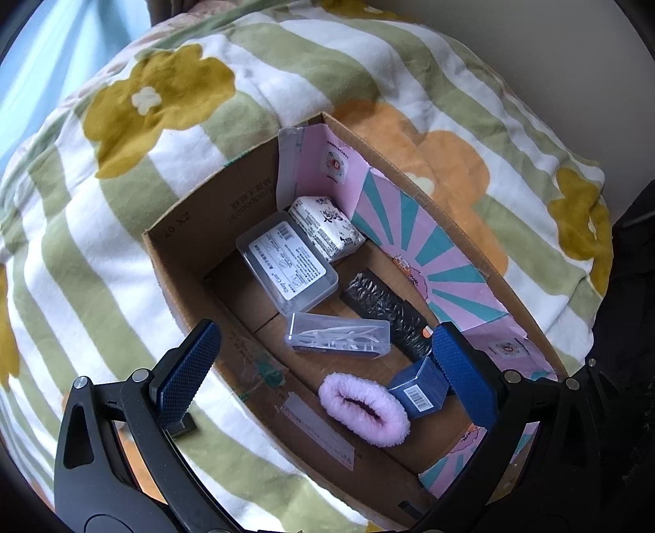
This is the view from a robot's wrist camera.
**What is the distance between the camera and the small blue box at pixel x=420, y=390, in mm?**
166 millimetres.

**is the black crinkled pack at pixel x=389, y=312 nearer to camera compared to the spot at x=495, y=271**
No.

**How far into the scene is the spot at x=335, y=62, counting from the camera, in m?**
0.251 metres.

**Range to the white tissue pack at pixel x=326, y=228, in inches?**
8.3 inches.

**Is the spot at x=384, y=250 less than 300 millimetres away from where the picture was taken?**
Yes.

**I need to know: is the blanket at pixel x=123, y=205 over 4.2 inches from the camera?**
Yes.

